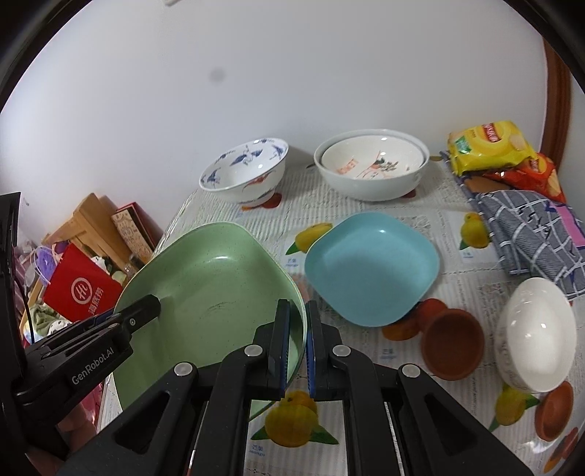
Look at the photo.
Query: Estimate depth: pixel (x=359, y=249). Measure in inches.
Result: 11.2 inches.
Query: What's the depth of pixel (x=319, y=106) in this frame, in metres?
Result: 0.380 metres.
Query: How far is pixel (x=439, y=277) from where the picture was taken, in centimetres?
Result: 23.5 centimetres.
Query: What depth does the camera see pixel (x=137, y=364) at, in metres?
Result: 0.123 metres.
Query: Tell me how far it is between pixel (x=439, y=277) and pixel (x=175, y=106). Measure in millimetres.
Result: 606 millimetres.
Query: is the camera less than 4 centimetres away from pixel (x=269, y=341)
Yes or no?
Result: No.
